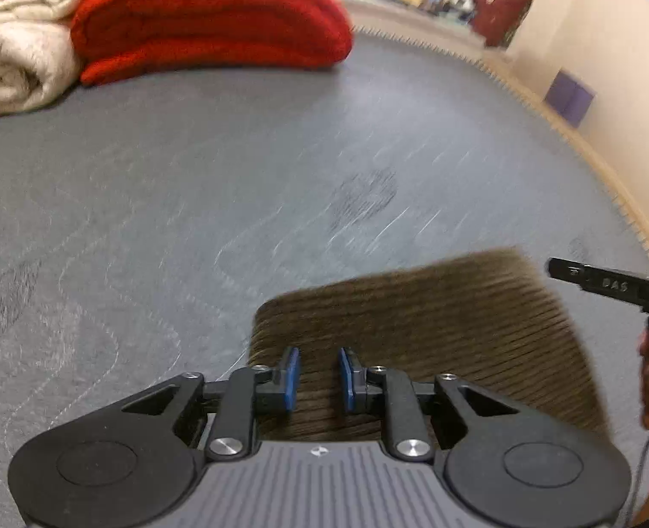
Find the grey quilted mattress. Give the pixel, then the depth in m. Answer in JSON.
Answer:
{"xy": [202, 196], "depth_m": 0.313}

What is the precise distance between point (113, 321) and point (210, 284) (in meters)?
0.091

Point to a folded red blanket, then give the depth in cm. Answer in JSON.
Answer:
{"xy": [212, 29], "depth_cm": 45.9}

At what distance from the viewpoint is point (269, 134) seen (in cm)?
40.1

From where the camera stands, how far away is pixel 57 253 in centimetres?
23.5

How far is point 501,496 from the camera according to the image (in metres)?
0.042

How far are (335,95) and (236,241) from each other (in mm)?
378

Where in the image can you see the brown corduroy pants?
[438,333]

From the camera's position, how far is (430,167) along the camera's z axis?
0.435m

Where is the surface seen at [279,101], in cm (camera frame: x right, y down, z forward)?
(-7.2, -26.1, 46.6)

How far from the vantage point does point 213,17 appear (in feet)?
1.416

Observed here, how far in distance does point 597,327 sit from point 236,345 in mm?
465

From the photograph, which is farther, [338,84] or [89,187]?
[338,84]

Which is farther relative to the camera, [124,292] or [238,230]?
[238,230]

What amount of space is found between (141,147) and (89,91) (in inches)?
12.17

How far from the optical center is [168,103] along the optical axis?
0.418 m

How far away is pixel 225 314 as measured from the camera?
0.245m

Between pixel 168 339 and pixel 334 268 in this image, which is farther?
pixel 334 268

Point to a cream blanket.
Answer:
(19, 63)

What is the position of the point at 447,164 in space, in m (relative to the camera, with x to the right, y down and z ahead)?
(0.188, -0.155, 0.453)

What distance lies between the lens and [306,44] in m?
0.533
